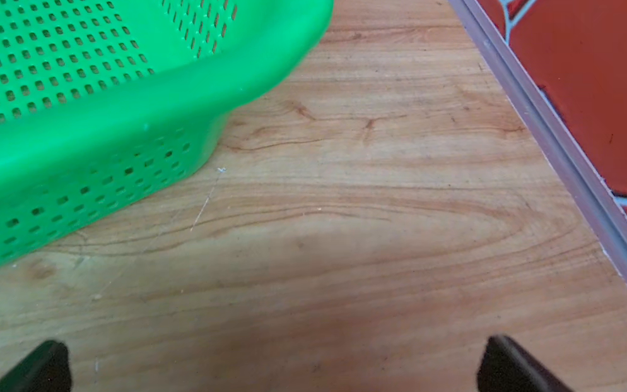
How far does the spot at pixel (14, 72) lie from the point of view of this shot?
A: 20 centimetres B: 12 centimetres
A: 20 centimetres

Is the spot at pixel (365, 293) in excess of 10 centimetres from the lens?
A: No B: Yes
B: Yes

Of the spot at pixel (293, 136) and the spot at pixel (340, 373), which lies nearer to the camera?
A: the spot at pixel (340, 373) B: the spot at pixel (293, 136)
A: the spot at pixel (340, 373)

